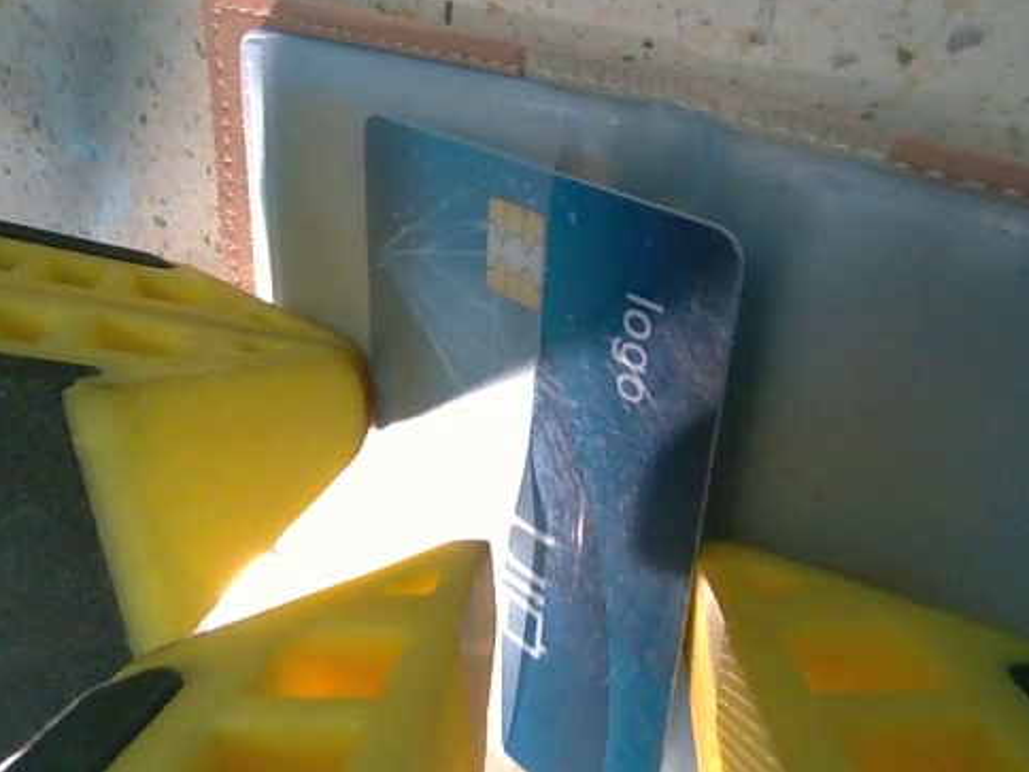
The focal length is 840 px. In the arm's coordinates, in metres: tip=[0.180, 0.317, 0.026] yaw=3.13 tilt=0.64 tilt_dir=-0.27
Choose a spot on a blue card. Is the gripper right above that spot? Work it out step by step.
Blue card: at (594, 371)
Spot straight below the gripper: (597, 572)
Gap right in the image ≈ 0.000 m
Gap up in the image ≈ 0.026 m
Image right, in the arm's axes = (cos(yaw), sin(yaw)) = (cos(3.13), sin(3.13)) = (-1.000, 0.012)
Image up, in the arm's axes = (-sin(yaw), cos(yaw)) = (-0.012, -1.000)
Move = gap right × image right + gap up × image up = 0.000 × (-1.000, 0.012) + 0.026 × (-0.012, -1.000) = (0.000, -0.026) m
Target = tip + move = (0.180, 0.317) + (0.000, -0.026) = (0.180, 0.291) m
Length of the move = √(0.000² + (-0.026)²) = 0.026 m
Lined up (within 0.02 m)? 0.026 ≥ 0.02, so no
